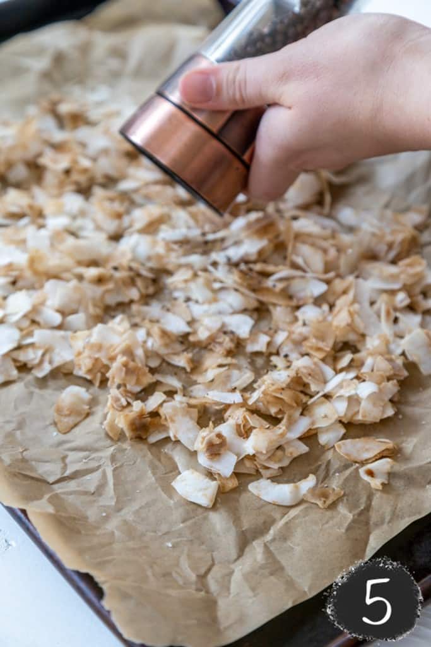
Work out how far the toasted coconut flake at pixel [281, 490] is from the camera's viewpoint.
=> ~53.7 cm
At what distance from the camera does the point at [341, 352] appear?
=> ~60.6 cm
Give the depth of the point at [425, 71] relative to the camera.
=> ~54.9 cm
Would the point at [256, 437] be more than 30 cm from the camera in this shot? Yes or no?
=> Yes
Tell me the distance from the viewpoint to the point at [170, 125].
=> ~61.2 cm
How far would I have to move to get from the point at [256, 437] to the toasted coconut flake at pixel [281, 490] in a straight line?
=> ~2.9 cm
